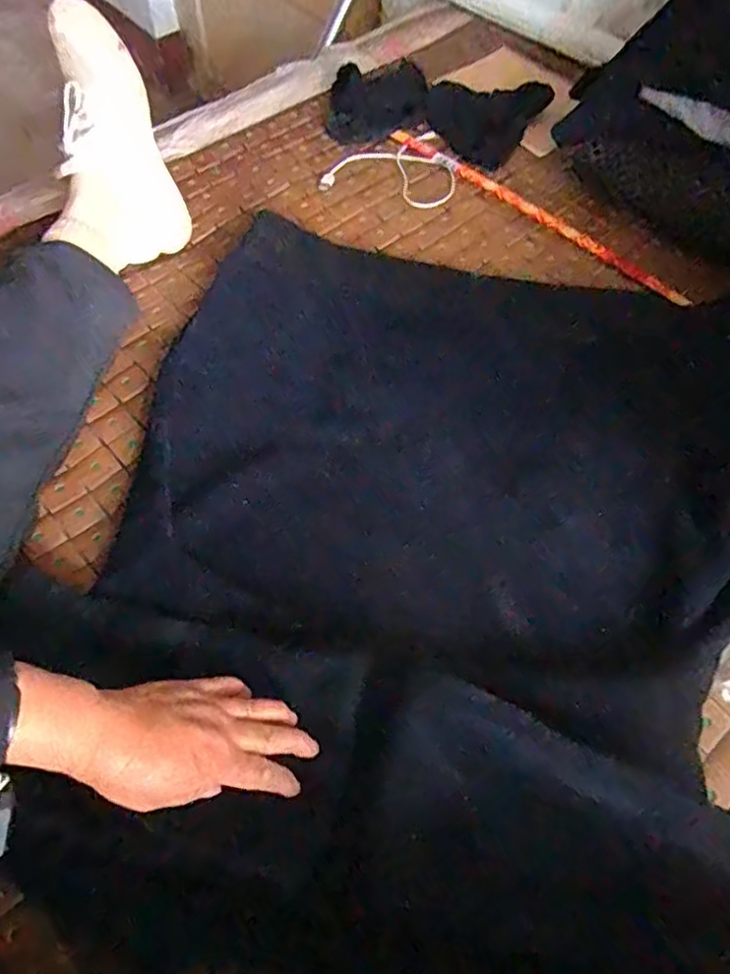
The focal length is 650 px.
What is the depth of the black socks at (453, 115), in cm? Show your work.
Edge pixels: (330, 88), (534, 121)
Real size ≈ 27.7 cm
Size in the image = √((534 − 330)² + (121 − 88)²) = 207 px
Distance from the camera = focal length × real size / size in the image = 650 × 27.7 / 207 = 87.0 cm
